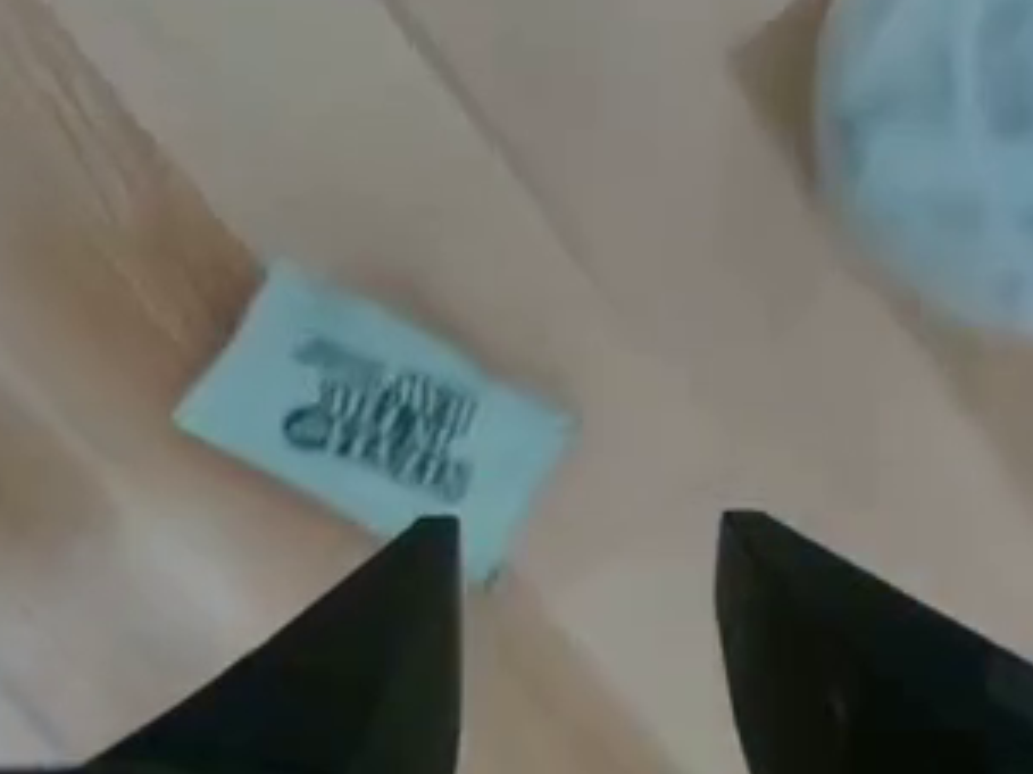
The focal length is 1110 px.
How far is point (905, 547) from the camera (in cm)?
21.5
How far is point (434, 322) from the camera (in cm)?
19.2
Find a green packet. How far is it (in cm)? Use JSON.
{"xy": [352, 407], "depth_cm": 18.6}
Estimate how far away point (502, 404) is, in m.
0.193
